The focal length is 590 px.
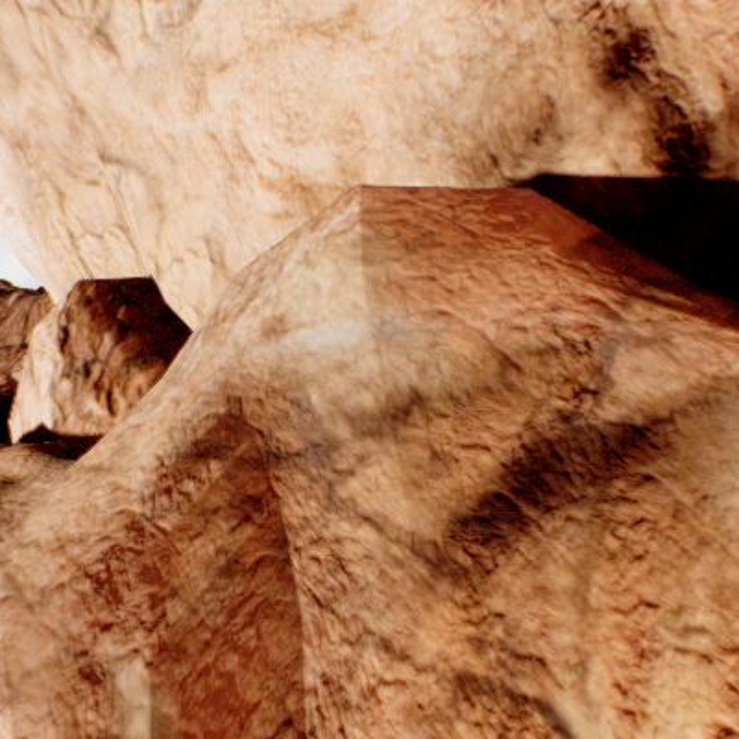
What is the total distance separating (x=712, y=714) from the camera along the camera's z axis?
316 cm

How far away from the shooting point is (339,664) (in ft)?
12.5

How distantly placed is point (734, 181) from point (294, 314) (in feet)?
10.7

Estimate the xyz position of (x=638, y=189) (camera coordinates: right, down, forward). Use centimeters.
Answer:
(188, -123, 481)

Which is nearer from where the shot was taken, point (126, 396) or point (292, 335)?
point (292, 335)

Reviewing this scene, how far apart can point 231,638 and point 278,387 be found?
6.00 feet

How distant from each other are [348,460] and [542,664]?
1.74 m

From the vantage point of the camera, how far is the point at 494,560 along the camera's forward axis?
148 inches

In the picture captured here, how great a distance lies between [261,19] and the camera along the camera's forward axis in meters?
7.28

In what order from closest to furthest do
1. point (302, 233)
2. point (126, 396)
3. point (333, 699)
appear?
point (333, 699), point (302, 233), point (126, 396)

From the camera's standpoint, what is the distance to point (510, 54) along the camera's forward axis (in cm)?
542

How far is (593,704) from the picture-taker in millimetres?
3335

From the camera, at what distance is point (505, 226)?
4167mm

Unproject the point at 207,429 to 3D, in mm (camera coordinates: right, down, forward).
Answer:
(-1195, 450, 4203)

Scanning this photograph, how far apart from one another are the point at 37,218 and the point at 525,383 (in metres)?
12.5

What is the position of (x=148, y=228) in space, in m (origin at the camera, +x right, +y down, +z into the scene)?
(-3.21, -1.99, 8.55)

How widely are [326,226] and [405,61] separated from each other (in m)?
2.44

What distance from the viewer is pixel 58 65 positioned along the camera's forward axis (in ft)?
30.6

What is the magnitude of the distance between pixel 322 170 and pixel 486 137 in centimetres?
170

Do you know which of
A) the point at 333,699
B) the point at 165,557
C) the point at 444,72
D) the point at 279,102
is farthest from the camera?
the point at 279,102

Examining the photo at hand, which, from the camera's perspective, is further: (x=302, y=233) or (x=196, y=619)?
(x=302, y=233)

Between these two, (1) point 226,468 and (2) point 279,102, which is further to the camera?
(2) point 279,102

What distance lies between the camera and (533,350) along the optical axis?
156 inches
